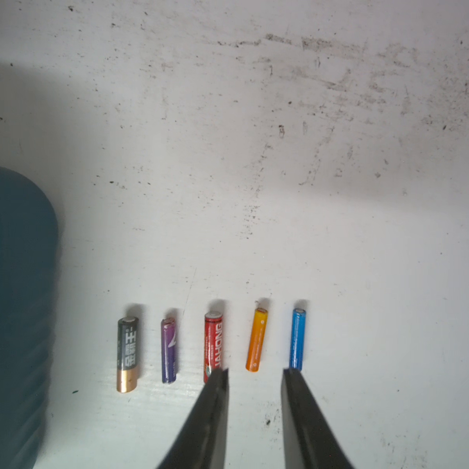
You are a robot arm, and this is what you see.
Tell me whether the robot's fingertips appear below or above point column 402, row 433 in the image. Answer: In the image, the robot's fingertips are above point column 402, row 433.
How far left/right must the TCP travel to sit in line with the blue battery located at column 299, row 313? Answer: About 3.6 centimeters right, I think.
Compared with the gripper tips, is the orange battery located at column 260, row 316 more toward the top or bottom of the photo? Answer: The orange battery located at column 260, row 316 is closer to the top edge than the gripper tips.
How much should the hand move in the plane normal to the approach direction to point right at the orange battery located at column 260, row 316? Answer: It's 0.7 centimeters right and 5.1 centimeters down in the gripper's frame.
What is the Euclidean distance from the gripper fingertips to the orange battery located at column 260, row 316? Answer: roughly 10.1 centimeters
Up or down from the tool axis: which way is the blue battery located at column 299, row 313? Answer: In the end effector's frame, the vertical direction toward the blue battery located at column 299, row 313 is down.
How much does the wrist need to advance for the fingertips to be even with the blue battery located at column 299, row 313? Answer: About 9.0 centimeters along the axis.
